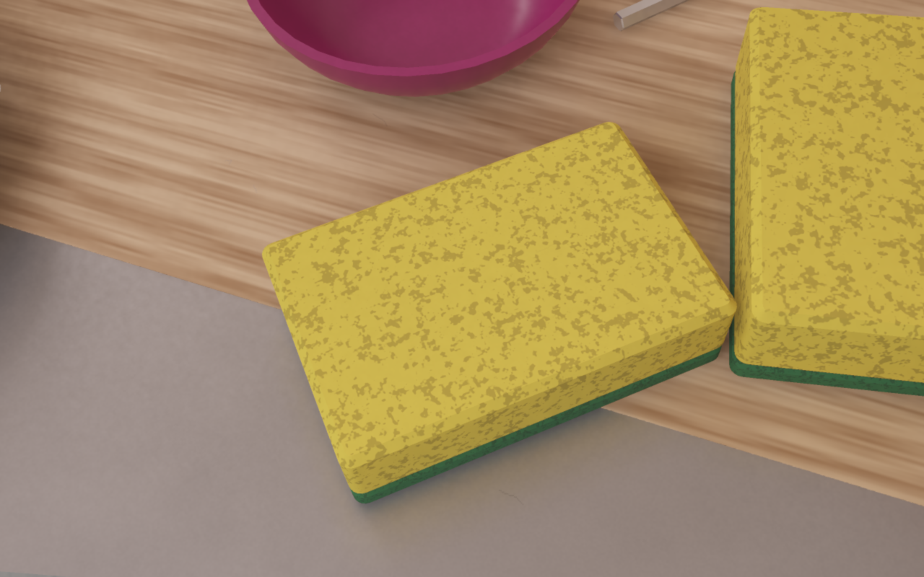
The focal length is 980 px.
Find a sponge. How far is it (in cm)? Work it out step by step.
Pixel: (494, 307)
Edge pixels: (308, 377), (686, 226)
Size in the image = sqrt((686 - 308)**2 + (377 - 226)**2) = 407 px
Real size ~ 9.5 cm
Distance = focal length * real size / size in the image = 980 * 9.5 / 407 = 22.9 cm
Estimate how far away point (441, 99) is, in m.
0.290
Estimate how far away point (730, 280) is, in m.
0.250
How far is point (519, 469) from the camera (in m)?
0.230
